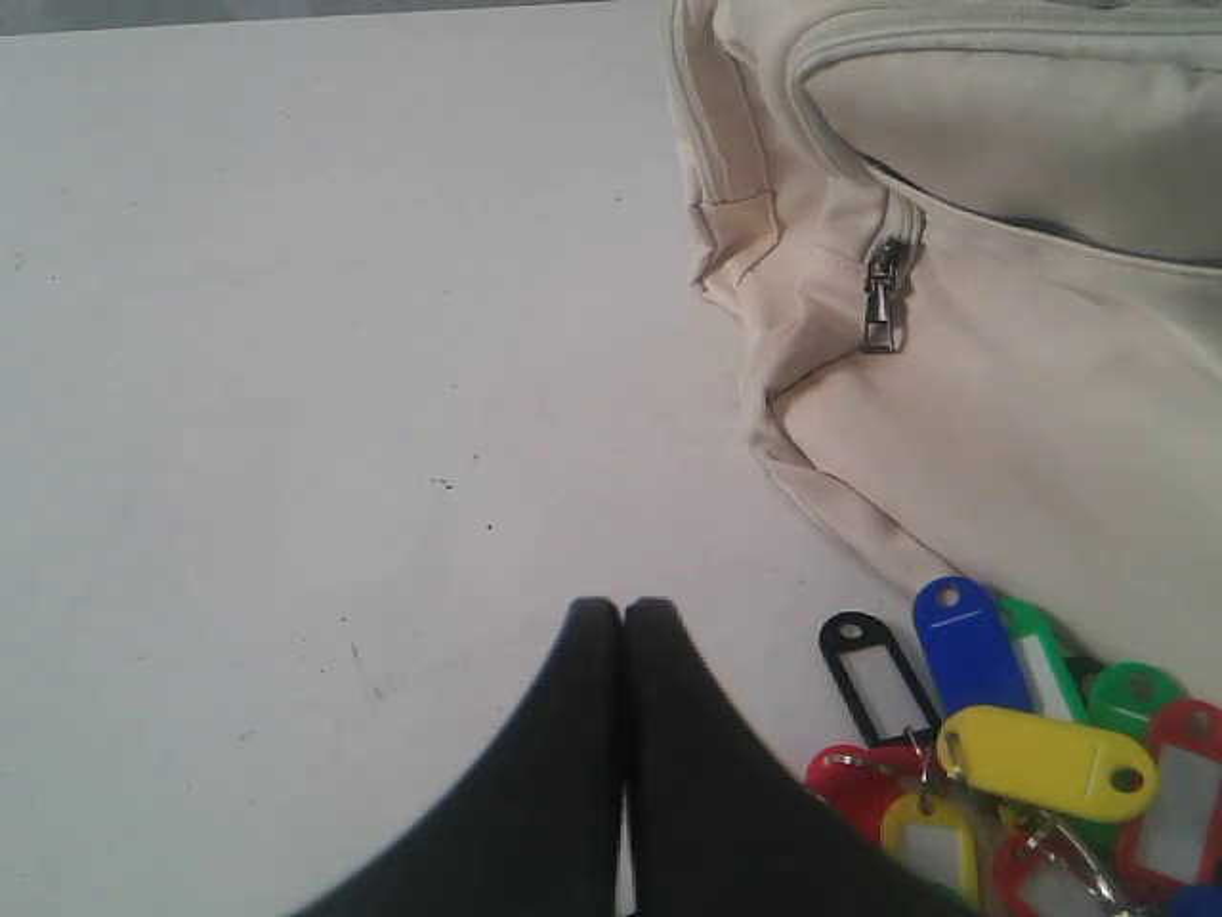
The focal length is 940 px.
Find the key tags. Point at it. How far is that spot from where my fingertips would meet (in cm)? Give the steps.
Where the fingertips would meet: at (621, 666), depth ≈ 12.0 cm
Key tags: at (1032, 755), depth ≈ 22.0 cm
Ahead = object depth - fingertip depth = 22.0 - 12.0 = 10.0 cm
Right of the fingertips ≈ 9.6 cm
Down from the fingertips ≈ 4.7 cm
Straight-line distance = √(ahead² + right² + down²) = √(10.0² + 9.6² + 4.7²) = 14.6 cm
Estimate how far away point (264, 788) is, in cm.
24.7
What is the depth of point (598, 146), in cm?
50.6
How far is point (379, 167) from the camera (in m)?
0.496
